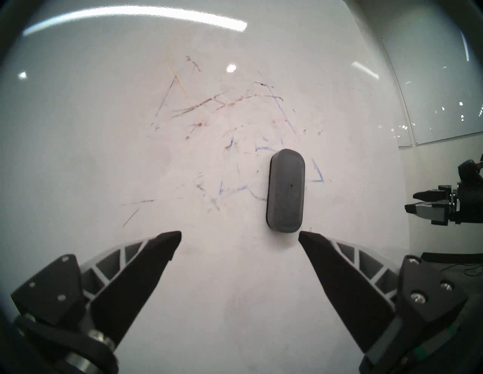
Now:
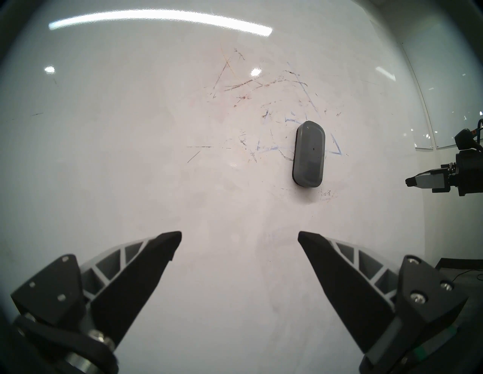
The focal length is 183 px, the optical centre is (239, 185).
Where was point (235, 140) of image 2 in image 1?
[188, 186]
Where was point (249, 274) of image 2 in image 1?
[217, 345]
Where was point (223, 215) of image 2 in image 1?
[178, 288]
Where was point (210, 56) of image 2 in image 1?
[152, 69]
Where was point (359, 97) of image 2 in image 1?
[343, 108]
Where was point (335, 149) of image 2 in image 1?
[316, 176]
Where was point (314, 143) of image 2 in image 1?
[292, 178]
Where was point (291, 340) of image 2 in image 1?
out of view
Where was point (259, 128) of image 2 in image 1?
[222, 164]
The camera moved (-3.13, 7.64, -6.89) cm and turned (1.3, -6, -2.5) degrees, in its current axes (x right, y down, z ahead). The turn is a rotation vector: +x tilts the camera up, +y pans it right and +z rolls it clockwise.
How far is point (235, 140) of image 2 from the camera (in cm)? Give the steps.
Same point in image 1: (188, 186)
Lens distortion: small
Corrected for the turn = (188, 186) rotated by (-1.3, 6, 2.5) degrees = (208, 188)
Disparity in y = 188 - 140 = 48 px
Pixels from centre = 188 - 185 = 3 px
Depth = (focal length * move down - pixels from centre * move ahead) / disparity = (183 * 7.64 - 3 * (-6.89)) / 48 = (1398.12 - (-20.67)) / 48 = 1418.79 / 48 = 29.6 cm
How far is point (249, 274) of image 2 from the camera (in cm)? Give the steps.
Same point in image 1: (217, 345)
Lens distortion: too large to triangulate
Depth: about 27.9 cm
